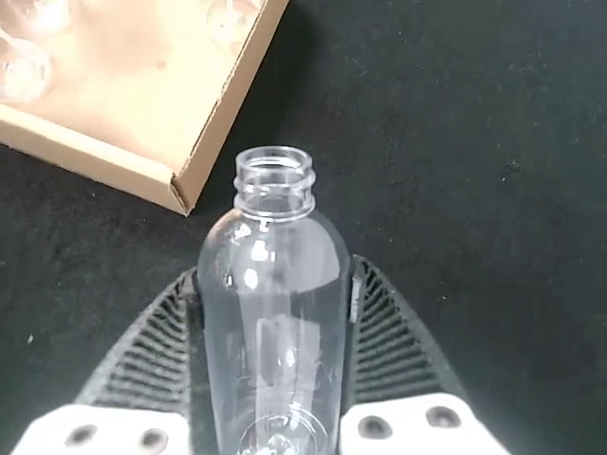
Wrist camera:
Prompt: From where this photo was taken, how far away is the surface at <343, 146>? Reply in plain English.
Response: The camera is separated from the surface at <343, 146> by 234mm.

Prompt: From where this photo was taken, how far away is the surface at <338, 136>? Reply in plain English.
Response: The camera is separated from the surface at <338, 136> by 236mm.

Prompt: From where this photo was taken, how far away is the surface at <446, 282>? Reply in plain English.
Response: The camera is separated from the surface at <446, 282> by 220mm.

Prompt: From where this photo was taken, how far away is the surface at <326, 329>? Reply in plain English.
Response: The camera is separated from the surface at <326, 329> by 120mm.

